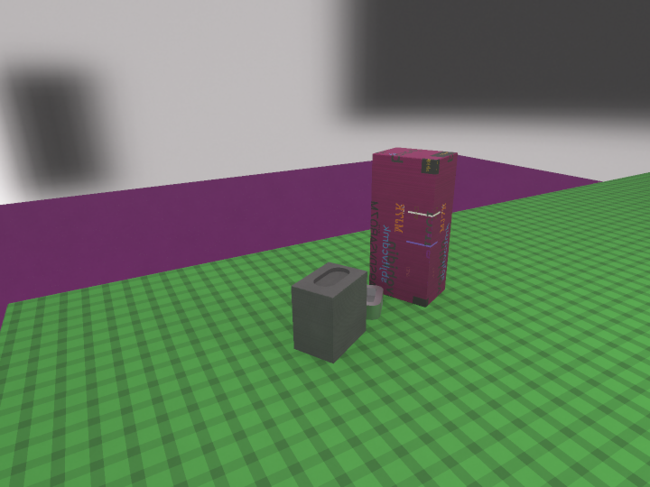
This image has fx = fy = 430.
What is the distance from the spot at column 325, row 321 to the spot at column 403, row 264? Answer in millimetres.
157 mm
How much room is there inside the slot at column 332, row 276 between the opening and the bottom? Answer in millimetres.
5 mm
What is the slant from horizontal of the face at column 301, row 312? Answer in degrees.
90°
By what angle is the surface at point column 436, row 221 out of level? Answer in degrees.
90°
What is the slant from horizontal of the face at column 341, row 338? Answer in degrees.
90°
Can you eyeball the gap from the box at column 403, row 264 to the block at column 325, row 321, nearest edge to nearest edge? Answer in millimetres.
86 mm
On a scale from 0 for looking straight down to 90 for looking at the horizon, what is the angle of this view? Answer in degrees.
69°
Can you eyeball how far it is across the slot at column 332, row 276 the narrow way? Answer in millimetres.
24 mm
